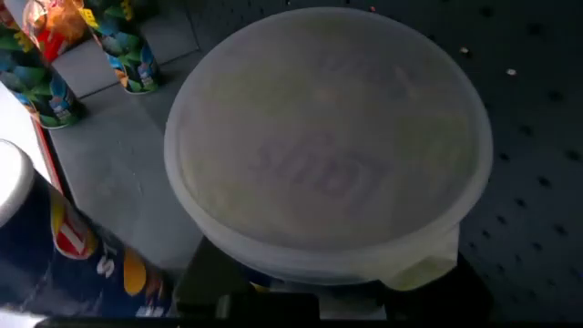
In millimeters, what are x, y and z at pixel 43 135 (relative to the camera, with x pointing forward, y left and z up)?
(454, 374, 48)

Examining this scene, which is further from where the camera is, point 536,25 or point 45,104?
point 45,104

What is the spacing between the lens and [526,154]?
0.180 m

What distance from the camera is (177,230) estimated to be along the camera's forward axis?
344 mm

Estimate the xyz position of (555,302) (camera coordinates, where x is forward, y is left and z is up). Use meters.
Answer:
(0.217, -0.192, -0.098)

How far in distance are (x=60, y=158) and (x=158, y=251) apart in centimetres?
22.4

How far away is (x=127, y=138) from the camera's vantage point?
439mm

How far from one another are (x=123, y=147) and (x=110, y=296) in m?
0.287

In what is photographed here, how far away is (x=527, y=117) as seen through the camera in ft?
0.556

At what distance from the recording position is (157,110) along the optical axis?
475 mm

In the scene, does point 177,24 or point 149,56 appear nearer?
point 149,56

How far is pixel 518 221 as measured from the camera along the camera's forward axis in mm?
208

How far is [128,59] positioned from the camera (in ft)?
1.463

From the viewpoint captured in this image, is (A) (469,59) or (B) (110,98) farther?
(B) (110,98)

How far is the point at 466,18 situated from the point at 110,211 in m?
0.397

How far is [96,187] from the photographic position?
38.6 cm

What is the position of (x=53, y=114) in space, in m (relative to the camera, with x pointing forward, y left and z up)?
(0.440, 0.348, 0.077)

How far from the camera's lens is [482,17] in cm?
16.3

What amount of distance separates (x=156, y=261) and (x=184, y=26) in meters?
0.469

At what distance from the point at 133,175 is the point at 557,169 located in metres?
0.424

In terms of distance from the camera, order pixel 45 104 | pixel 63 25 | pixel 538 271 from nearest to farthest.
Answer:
pixel 538 271 < pixel 45 104 < pixel 63 25

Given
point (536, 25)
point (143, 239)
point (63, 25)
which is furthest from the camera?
point (63, 25)

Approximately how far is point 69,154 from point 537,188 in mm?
523
